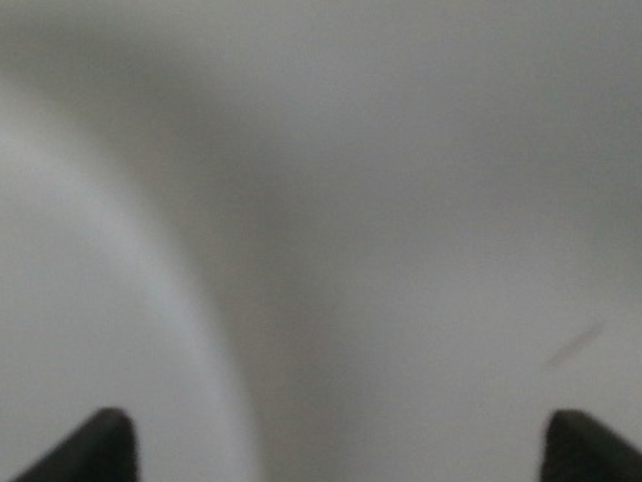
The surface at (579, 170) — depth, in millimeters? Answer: around 177 mm
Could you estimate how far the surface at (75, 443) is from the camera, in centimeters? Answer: around 9.8 cm
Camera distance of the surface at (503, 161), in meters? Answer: around 0.180 m
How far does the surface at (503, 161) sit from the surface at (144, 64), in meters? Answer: around 0.091 m
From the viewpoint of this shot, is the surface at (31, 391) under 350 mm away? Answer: yes
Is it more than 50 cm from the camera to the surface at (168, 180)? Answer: no
